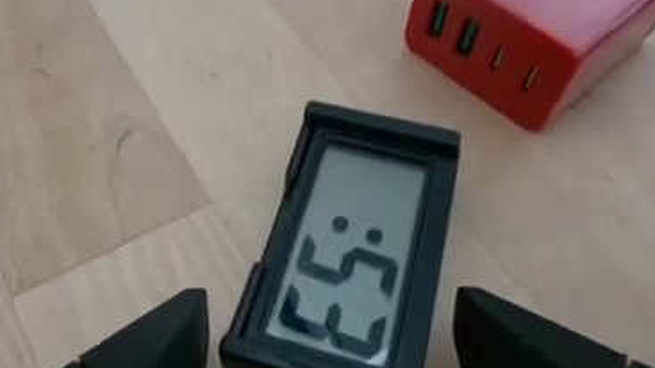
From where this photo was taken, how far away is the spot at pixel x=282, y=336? 10.2 centimeters.
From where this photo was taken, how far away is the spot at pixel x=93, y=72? 15.3 centimeters.
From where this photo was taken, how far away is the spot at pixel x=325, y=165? 12.4 centimeters.
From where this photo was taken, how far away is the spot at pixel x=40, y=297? 11.5 centimeters.
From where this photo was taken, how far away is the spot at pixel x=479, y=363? 9.6 centimeters.
